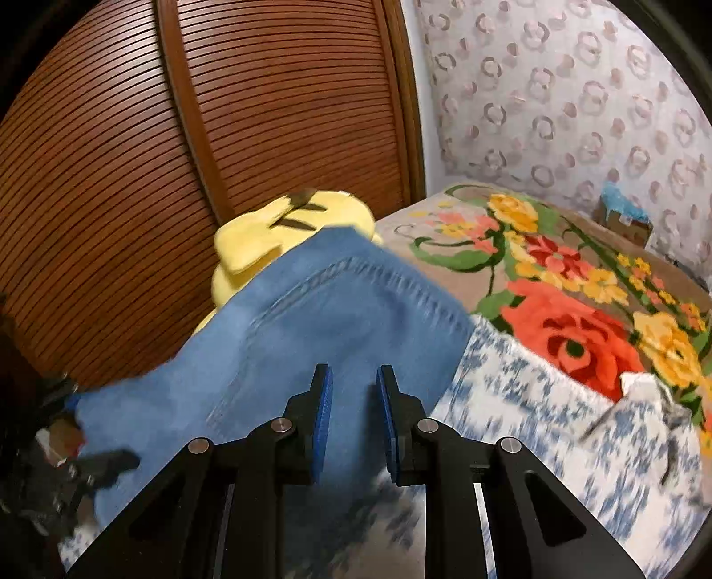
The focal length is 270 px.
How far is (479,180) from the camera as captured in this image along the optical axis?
1570mm

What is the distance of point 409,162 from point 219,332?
994 mm

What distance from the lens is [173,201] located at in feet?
1.61

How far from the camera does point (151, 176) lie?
429 mm

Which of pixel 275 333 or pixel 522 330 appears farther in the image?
pixel 522 330

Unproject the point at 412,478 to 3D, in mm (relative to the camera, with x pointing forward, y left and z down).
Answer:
(66, -17, 48)

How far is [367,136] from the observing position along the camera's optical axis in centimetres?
75.8

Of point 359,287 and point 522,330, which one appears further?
point 522,330

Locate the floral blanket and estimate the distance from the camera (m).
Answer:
[570,294], 0.535 m

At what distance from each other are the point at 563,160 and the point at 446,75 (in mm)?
888

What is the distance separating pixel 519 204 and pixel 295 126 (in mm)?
809

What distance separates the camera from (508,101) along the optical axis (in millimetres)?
1080

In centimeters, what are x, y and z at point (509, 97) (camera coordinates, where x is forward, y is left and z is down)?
(105.9, -90.4, -119.7)

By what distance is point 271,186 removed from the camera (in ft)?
2.03

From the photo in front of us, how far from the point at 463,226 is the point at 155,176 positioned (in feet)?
2.70

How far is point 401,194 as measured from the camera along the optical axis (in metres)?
0.98

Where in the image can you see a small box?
(626, 220)

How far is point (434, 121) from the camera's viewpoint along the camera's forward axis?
1519 mm

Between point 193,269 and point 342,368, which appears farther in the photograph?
point 193,269
